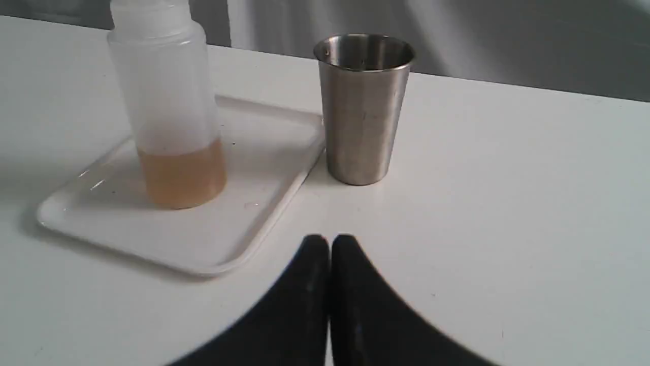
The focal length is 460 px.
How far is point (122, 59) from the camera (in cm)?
32.6
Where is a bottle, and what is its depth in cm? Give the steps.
Position in the image: (156, 37)
Edges: (126, 107), (212, 94)
Apparent span = √((212 - 126)² + (107 - 94)²) = 87 px
Physical span ≈ 6.5 cm
Depth = focal length · physical span / apparent span = 460 · 6.5 / 87 = 34.4 cm
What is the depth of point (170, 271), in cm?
34.7
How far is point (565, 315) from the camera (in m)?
0.320
